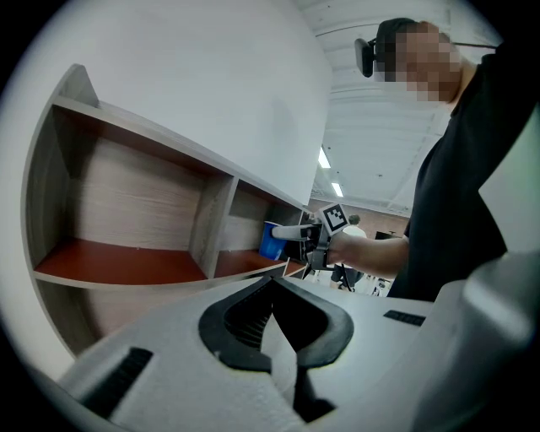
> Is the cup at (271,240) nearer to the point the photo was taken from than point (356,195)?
Yes
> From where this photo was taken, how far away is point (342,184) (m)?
3.90 m
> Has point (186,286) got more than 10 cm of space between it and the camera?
Yes
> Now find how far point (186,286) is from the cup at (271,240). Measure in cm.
19 cm
